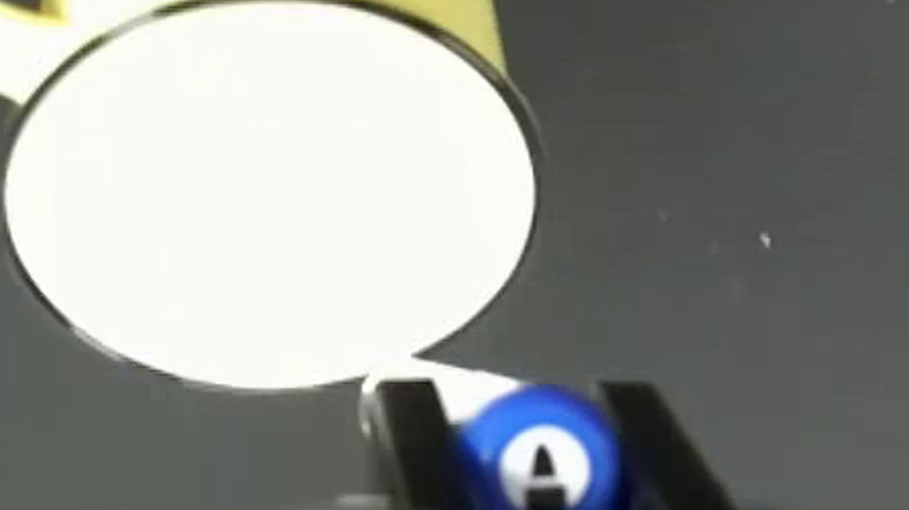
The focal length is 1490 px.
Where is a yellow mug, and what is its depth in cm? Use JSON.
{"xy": [271, 167], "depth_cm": 25.2}
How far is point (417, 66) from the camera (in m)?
0.238
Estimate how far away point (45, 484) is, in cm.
46.6
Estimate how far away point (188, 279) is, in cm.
26.9
